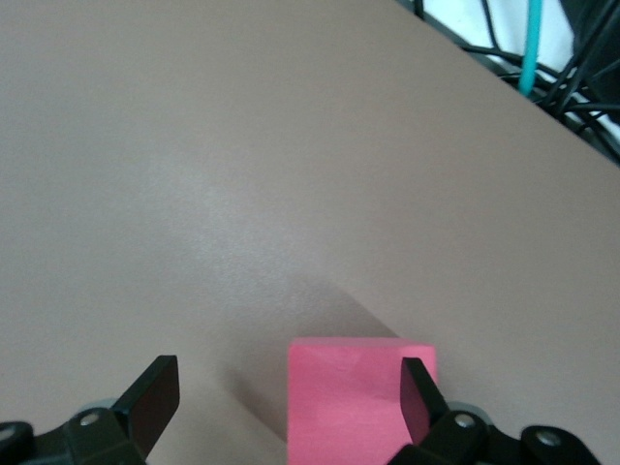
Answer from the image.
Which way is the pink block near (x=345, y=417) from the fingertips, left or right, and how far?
2.3 centimeters to the right
